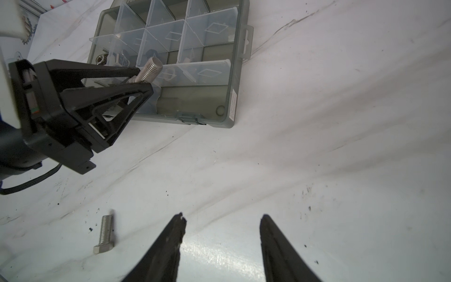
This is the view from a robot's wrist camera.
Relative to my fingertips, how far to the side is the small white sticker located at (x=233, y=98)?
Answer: right by 19 mm
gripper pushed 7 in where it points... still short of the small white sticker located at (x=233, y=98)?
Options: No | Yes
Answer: No
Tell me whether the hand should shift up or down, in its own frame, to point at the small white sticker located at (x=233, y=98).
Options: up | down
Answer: up
